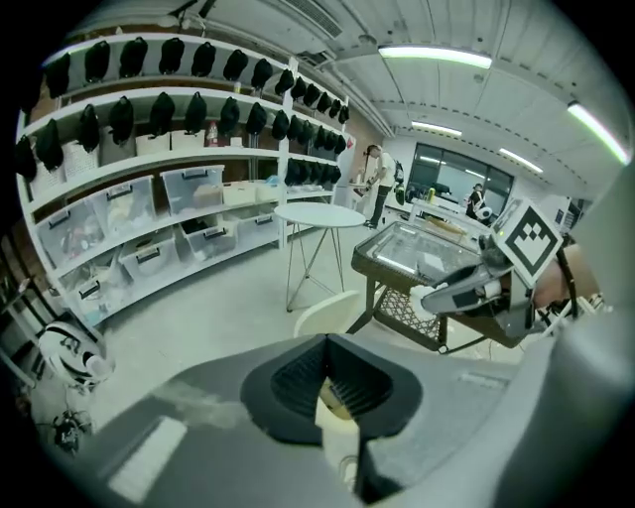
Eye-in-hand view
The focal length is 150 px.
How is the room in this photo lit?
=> It is brightly lit by long white light fixtures on the ceiling.
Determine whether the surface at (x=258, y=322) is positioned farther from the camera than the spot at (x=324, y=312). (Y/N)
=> Y
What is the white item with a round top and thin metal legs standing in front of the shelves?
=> It is a small round table.
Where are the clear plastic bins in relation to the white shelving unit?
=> On its lower shelves
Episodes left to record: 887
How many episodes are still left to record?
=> 887 episodes
